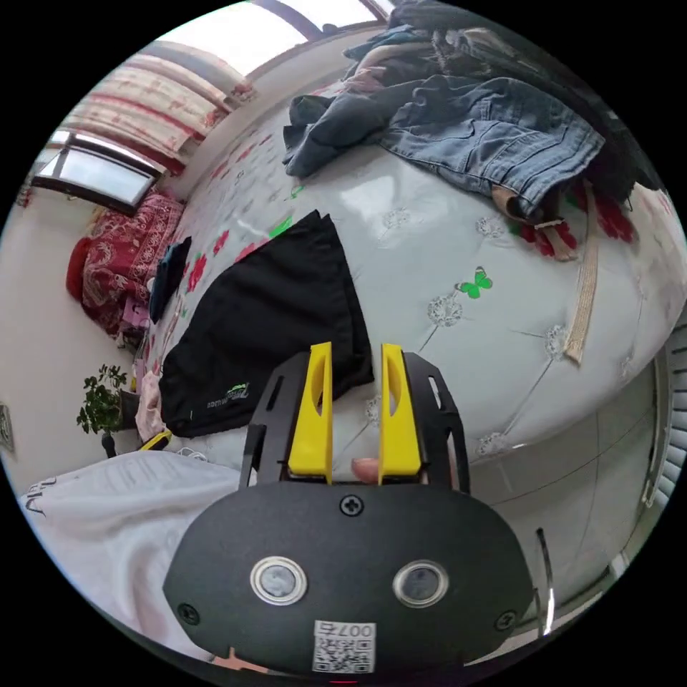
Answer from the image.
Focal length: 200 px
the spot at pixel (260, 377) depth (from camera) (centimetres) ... 29.8
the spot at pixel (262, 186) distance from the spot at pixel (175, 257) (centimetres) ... 57.0
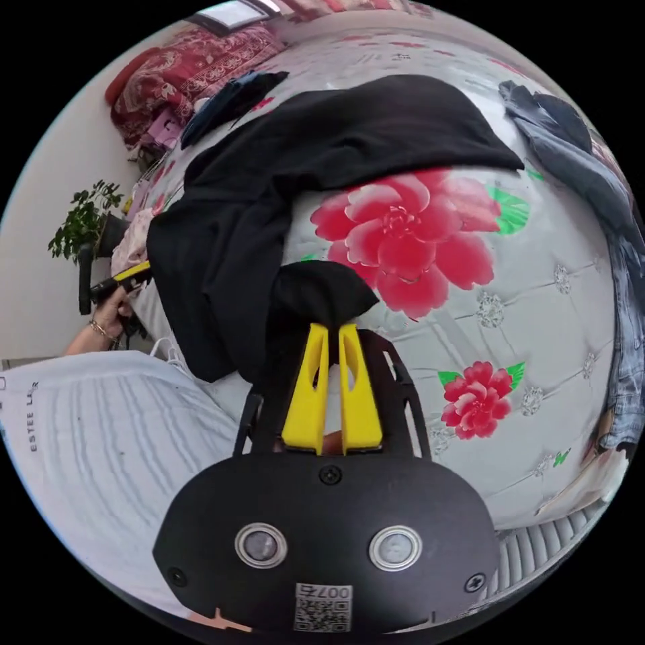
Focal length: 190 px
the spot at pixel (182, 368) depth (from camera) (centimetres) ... 29.2
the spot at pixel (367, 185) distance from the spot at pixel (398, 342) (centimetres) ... 18.9
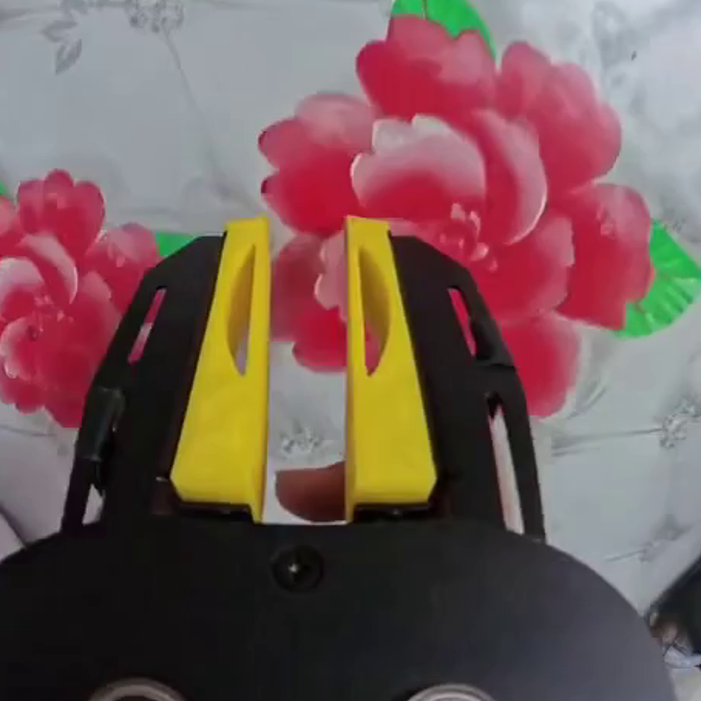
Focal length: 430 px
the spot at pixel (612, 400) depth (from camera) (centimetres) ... 22.9
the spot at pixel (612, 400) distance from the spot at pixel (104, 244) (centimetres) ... 27.7
